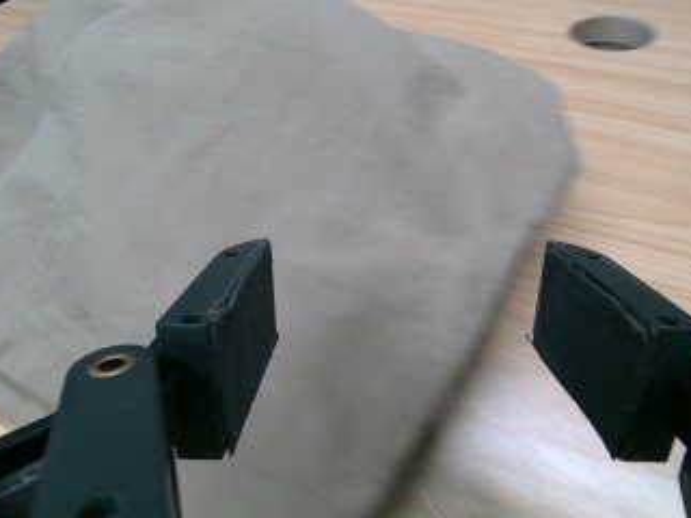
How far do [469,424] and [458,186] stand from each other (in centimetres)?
10.2

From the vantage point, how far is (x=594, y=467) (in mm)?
129

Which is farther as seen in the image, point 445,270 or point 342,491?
point 445,270

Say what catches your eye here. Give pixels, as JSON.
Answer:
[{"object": "cloth", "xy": [238, 141]}]

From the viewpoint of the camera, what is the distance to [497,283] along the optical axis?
0.572ft

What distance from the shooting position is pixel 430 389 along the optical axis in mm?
152

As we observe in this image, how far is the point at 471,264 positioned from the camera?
182mm

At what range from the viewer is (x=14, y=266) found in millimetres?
214

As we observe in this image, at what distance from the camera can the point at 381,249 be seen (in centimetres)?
18.7

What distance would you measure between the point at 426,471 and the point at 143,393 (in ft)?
0.327

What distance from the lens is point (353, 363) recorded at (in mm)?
162

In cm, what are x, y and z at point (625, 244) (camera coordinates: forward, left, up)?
(17.7, -10.9, 0.5)

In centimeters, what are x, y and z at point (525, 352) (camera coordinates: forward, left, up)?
(15.5, -6.1, -3.2)

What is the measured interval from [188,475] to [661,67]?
30.3 cm

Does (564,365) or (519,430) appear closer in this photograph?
(564,365)

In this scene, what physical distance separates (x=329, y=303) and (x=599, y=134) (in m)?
0.159

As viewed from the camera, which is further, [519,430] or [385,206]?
[385,206]

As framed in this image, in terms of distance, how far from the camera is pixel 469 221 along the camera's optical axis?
7.70 inches
